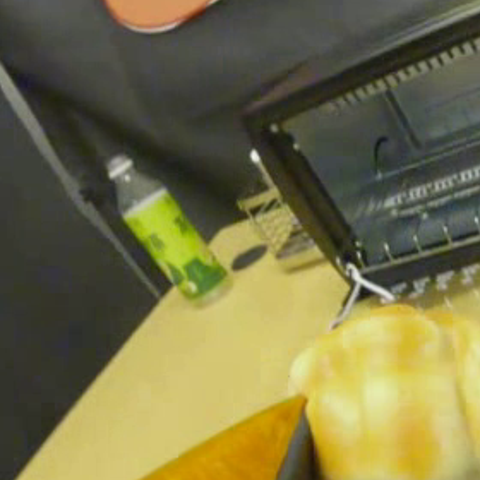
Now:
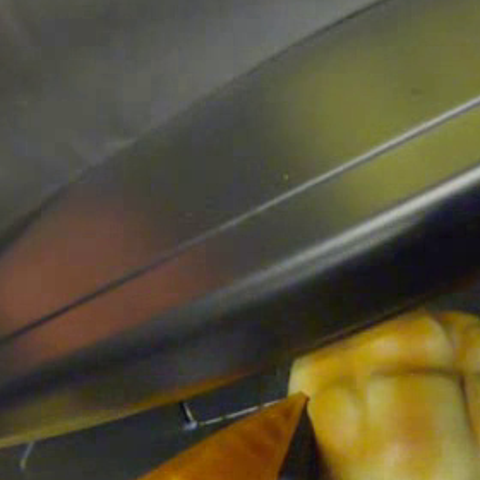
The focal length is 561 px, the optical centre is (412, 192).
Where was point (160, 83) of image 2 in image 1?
[372, 3]
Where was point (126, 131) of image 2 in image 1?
[345, 31]
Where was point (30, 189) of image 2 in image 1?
[269, 64]
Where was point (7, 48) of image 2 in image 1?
out of view
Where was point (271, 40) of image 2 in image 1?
out of view
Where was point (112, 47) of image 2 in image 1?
out of view
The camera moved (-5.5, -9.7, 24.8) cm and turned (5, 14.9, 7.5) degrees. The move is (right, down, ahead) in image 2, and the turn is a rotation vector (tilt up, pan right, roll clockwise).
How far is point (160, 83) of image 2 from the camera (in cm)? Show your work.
Same point in image 1: (372, 3)
Lens distortion: too large to triangulate
Depth ≈ 41.4 cm
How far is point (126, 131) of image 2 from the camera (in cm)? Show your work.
Same point in image 1: (345, 31)
Lens distortion: too large to triangulate
Depth ≈ 42.0 cm
